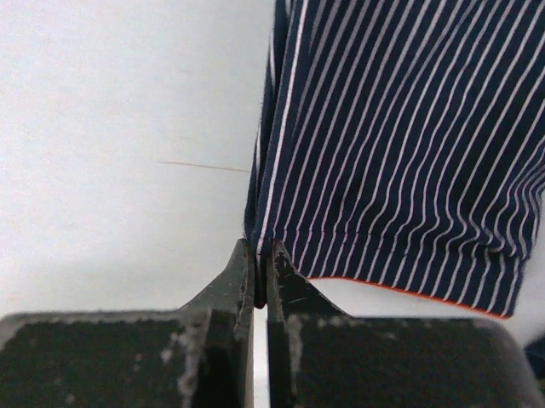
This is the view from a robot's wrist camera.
What depth would a depth sensor at the camera report for point (457, 232)?
a) 8.8cm
b) 18.0cm
c) 12.6cm
d) 25.7cm
b
If I'm looking through this camera, how far away is point (430, 93)?
a) 8.6cm
b) 17.0cm
c) 6.1cm
d) 12.1cm
b
State how much farther from the camera point (58, 89) is than point (280, 314).
a) 4.1cm
b) 16.4cm
c) 8.2cm
c
Where along the depth axis is point (223, 239), counting from the camera?
a) 40.7cm
b) 27.0cm
c) 17.9cm
d) 11.9cm
c
what depth is point (428, 202) at
a) 17.8cm
b) 11.0cm
c) 28.8cm
a
Please report the distance between the lens and point (123, 210).
a) 61.5cm
b) 17.2cm
c) 26.3cm
d) 40.2cm
b
